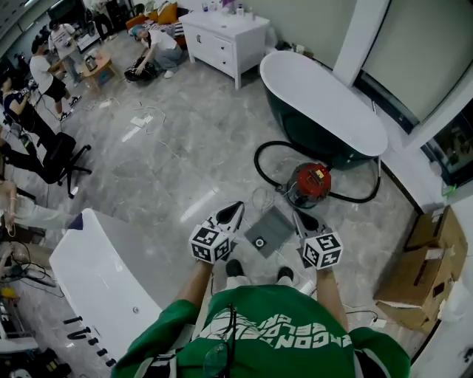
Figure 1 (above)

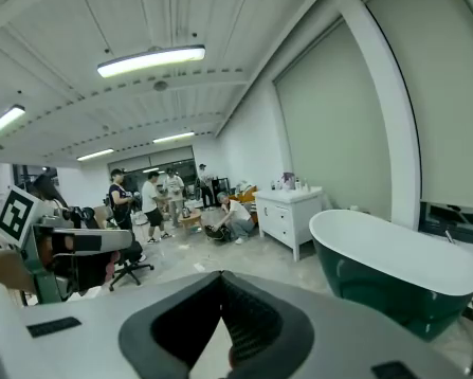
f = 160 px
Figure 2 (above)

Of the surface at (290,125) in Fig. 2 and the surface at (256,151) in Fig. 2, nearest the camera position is the surface at (290,125) in Fig. 2.
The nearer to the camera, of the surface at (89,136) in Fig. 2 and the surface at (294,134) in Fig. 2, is the surface at (294,134) in Fig. 2.
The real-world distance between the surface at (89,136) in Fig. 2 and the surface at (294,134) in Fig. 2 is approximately 4.71 metres.
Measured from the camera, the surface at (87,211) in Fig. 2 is 1.57 metres away.
